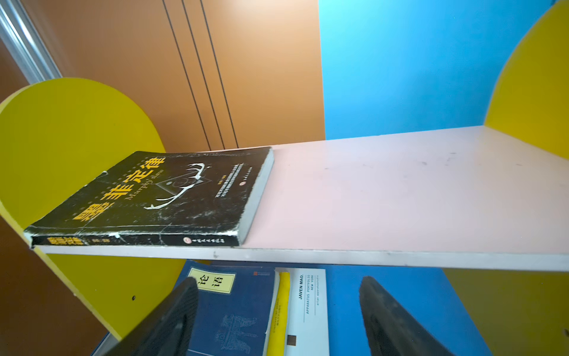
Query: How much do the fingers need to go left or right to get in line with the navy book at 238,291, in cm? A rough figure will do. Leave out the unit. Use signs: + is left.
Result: 6
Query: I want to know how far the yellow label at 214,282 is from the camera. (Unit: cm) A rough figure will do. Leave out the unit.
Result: 35
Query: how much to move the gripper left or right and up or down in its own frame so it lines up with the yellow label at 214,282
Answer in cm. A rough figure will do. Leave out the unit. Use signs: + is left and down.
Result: (11, 23)
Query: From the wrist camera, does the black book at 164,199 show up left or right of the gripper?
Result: left
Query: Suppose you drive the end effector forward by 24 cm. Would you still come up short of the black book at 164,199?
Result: No
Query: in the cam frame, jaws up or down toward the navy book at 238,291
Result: down
